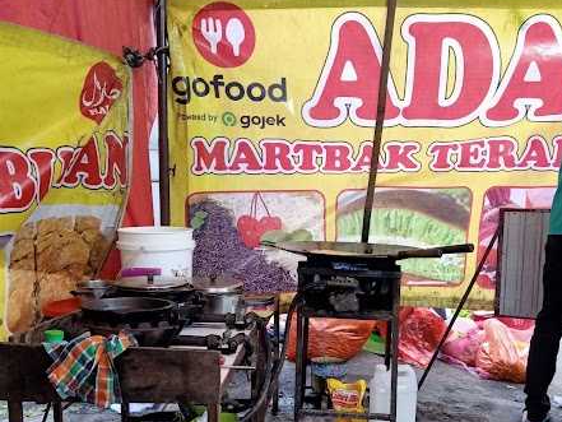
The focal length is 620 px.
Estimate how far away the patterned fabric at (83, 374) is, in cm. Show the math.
Endpoints: (43, 344), (135, 344)
Actual size ≈ 29.4 cm
Size in pixels = 135 - 43 = 92 px
Depth = focal length · actual size / size in pixels = 620 · 29.4 / 92 = 198.1 cm
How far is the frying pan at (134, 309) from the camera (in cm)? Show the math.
Endpoints: (81, 311), (174, 308)
Actual size ≈ 34.6 cm
Size in pixels = √((174 - 81)² + (311 - 308)²) = 93 px
Depth = focal length · actual size / size in pixels = 620 · 34.6 / 93 = 230.7 cm
